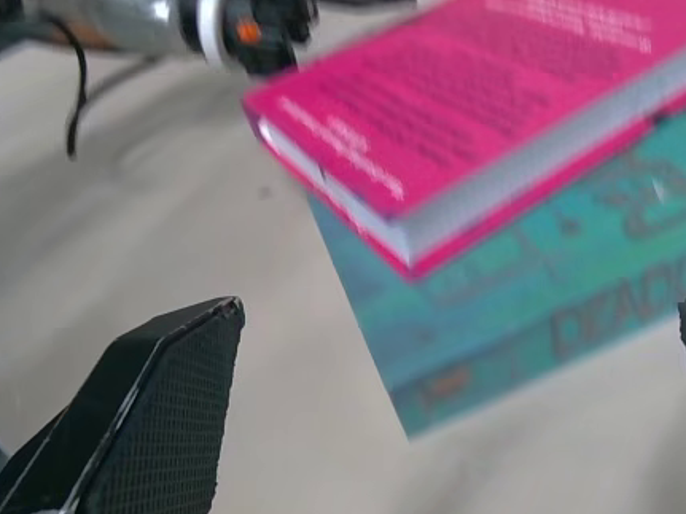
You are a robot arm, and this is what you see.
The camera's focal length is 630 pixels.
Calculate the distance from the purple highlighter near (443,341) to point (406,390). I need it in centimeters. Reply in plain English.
I can't answer that: there isn't a purple highlighter in the photo.
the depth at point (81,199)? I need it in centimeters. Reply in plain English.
44.2cm, roughly.
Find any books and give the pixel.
(521,93)
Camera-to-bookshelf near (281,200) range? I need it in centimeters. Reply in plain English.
The camera can't see the bookshelf from here.
